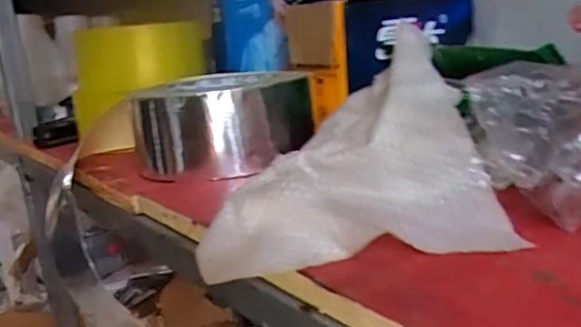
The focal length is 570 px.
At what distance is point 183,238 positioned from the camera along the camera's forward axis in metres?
0.285

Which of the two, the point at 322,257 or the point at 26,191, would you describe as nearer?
the point at 322,257

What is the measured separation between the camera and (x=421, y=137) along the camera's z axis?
0.815 feet

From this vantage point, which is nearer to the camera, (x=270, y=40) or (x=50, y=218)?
(x=50, y=218)

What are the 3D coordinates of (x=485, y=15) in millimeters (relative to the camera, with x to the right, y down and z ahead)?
(137, -104, 401)

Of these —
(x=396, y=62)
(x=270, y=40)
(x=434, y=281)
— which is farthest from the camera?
(x=270, y=40)

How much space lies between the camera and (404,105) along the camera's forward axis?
0.817ft

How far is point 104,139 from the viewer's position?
41.9 cm

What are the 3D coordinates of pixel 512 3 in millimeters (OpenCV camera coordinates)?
(155, -112, 400)

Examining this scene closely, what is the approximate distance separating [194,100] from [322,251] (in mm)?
145

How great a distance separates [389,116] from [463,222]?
5.4 centimetres

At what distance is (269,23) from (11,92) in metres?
0.324

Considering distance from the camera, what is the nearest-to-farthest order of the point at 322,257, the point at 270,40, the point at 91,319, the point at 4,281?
the point at 322,257, the point at 270,40, the point at 91,319, the point at 4,281

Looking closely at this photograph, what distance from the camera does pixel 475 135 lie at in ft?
0.813

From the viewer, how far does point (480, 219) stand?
23.0cm

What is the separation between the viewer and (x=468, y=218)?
0.230 metres

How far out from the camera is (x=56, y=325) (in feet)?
2.098

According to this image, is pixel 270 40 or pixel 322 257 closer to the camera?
pixel 322 257

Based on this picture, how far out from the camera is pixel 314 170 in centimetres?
24.9

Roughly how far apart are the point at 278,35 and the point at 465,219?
0.278m

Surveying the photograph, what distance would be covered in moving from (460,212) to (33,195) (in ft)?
1.582

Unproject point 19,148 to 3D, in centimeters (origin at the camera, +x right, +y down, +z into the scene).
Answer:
(-25.2, -1.4, 53.4)

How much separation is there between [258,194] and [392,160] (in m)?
0.059
